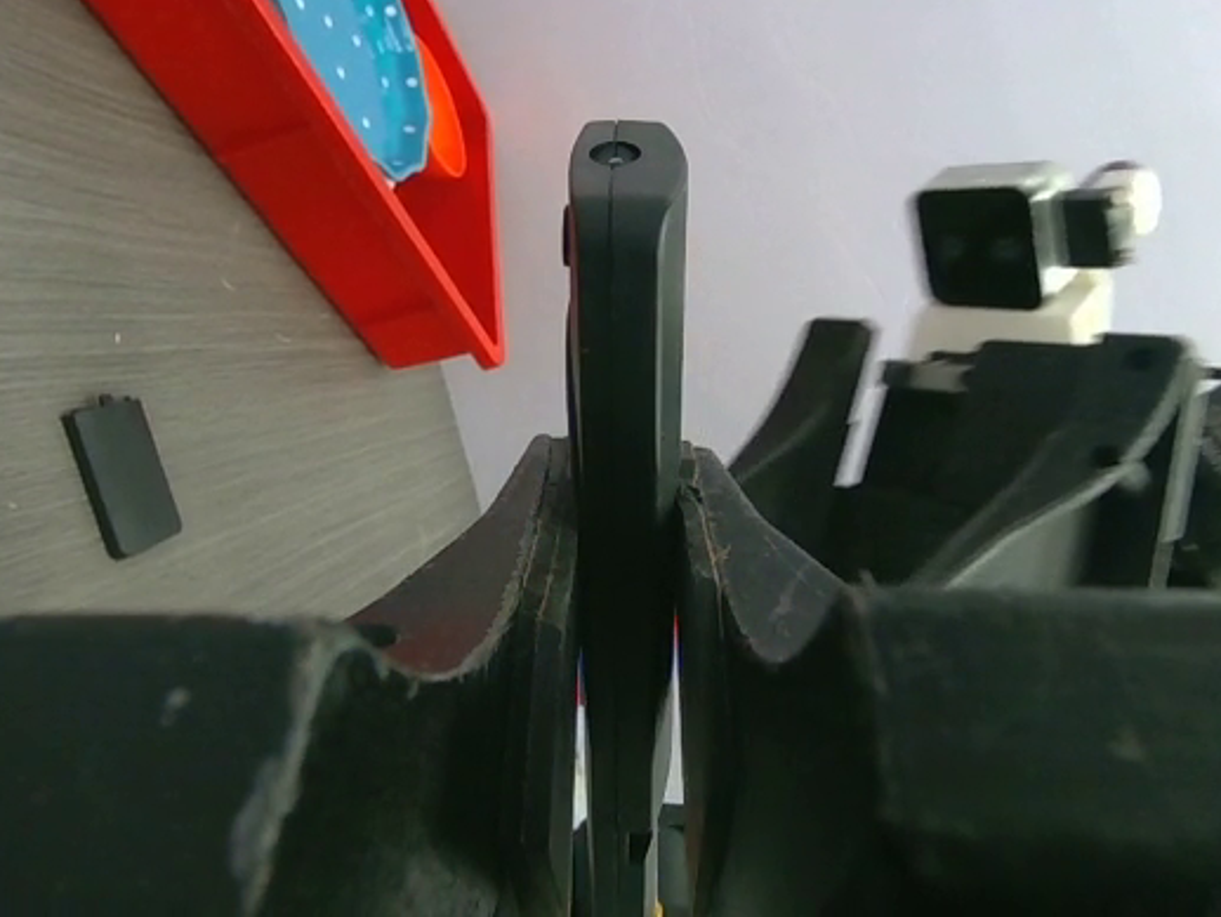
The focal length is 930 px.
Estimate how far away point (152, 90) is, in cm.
43.8
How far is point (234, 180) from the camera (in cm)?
48.6
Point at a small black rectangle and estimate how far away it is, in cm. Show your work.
Location: (109, 434)
Edge pixels: (98, 401), (148, 548)
Size in the image = sqrt((148 - 98)**2 + (548 - 401)**2) = 155 px
Actual size ~ 5.8 cm
Depth = focal length * actual size / size in the image = 930 * 5.8 / 155 = 34.8 cm
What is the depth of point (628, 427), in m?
0.102
